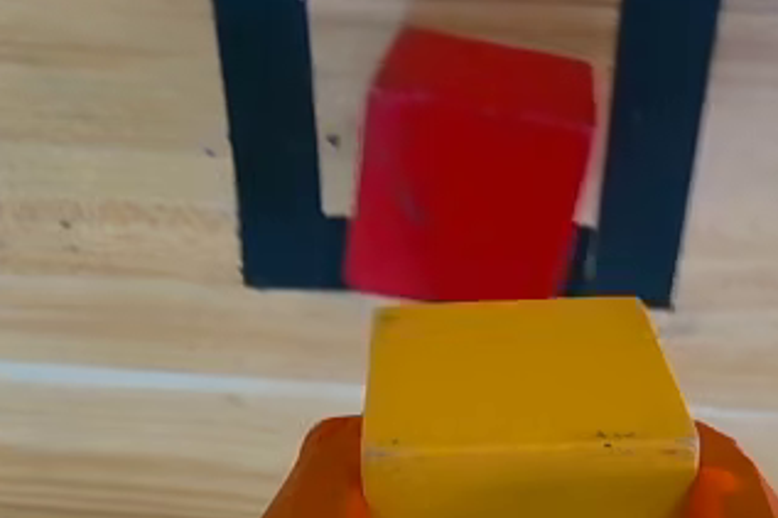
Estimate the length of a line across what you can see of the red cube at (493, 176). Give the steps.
True size ≈ 3.7 cm
Edges: (364, 155), (578, 191)
Size in the image = √((578 - 364)² + (191 - 155)²) = 217 px
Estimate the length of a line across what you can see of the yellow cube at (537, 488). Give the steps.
True size ≈ 4.1 cm
Edges: (366, 496), (689, 482)
Size in the image = √((689 - 366)² + (496 - 482)²) = 323 px
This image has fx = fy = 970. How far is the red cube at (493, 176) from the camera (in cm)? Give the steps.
Depth = focal length · true size / size in the image = 970 · 3.7 / 217 = 16.5 cm
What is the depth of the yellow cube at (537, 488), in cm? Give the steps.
Depth = focal length · true size / size in the image = 970 · 4.1 / 323 = 12.3 cm
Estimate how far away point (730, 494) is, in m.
0.120
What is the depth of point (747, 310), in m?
0.225
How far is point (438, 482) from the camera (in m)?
0.121
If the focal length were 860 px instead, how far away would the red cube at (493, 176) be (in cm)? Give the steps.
Depth = focal length · true size / size in the image = 860 · 3.7 / 217 = 14.7 cm
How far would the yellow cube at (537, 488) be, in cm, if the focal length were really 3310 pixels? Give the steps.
Depth = focal length · true size / size in the image = 3310 · 4.1 / 323 = 42.0 cm
